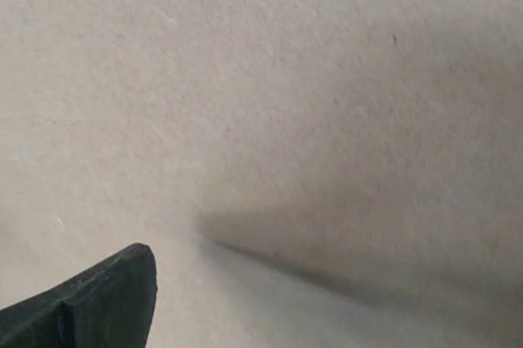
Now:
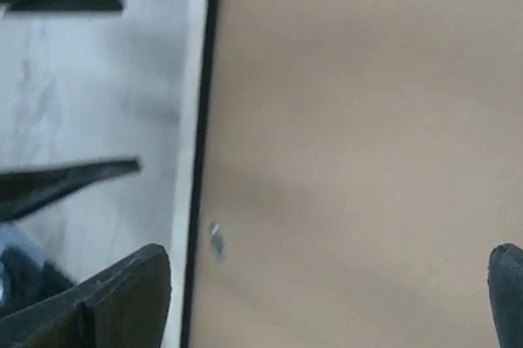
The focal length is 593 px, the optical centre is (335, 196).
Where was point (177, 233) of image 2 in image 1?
out of view
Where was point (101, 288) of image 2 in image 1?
on the gripper
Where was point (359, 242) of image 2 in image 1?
hidden
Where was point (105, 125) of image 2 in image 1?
out of view
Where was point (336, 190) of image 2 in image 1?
[33, 286]
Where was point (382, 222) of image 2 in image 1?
hidden
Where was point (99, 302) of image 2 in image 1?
on the gripper
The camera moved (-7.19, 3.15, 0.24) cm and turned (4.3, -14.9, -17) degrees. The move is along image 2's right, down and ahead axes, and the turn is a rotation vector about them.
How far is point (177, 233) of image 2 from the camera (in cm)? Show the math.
In image 1: out of view, so can't triangulate
Estimated depth ≈ 35.7 cm
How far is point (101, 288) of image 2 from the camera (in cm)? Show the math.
In image 1: it moves with the camera, so can't triangulate
Estimated depth ≈ 10.9 cm
